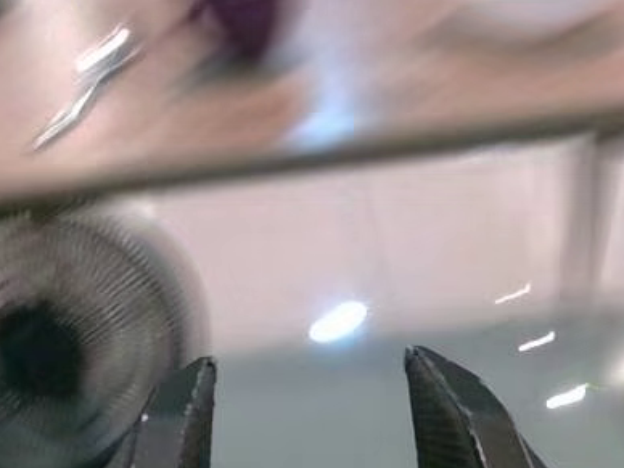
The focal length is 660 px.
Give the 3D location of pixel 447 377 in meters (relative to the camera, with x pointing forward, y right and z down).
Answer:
(0.095, 0.019, 0.021)

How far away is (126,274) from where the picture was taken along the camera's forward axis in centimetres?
64.7

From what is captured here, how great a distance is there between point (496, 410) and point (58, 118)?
0.517 m

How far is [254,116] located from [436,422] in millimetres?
420

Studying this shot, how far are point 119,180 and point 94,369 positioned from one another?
0.856 feet

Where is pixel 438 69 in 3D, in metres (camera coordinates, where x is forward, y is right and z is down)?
(0.517, 0.094, -0.123)

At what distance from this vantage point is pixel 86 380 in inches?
25.06

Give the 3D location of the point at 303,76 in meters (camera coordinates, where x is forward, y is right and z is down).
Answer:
(0.539, -0.008, -0.125)

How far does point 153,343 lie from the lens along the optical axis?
65.3cm

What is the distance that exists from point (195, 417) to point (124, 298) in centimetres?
59.0

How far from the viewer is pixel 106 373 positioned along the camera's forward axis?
64.1cm

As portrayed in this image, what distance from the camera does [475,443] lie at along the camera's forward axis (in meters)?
0.081

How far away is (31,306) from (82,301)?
51 millimetres

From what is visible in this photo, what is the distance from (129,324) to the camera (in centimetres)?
64.9

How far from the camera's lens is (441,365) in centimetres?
9.8

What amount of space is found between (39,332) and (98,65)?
26.7cm

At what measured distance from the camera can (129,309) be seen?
0.649m

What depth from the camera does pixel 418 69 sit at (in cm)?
52.1
